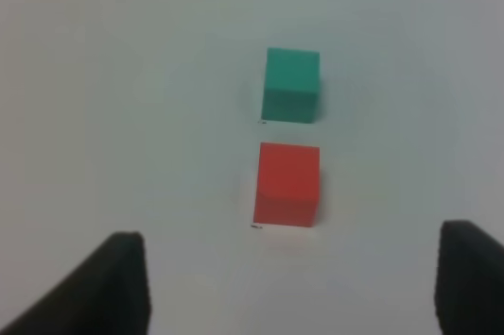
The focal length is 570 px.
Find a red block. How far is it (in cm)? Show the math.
Pixel: (288, 167)
Endpoints: (285, 225), (292, 145)
Span in the image = √((292 - 285)² + (225 - 145)²) = 80 px
Actual span ≈ 5.4 cm
Depth = focal length · actual span / span in the image = 570 · 5.4 / 80 = 38.5 cm
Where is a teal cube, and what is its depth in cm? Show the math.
Pixel: (290, 96)
Endpoints: (288, 121), (295, 50)
Span in the image = √((295 - 288)² + (121 - 50)²) = 71 px
Actual span ≈ 5.4 cm
Depth = focal length · actual span / span in the image = 570 · 5.4 / 71 = 43.4 cm
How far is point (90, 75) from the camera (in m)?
0.46
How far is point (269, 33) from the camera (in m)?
0.51
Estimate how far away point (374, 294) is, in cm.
36.5
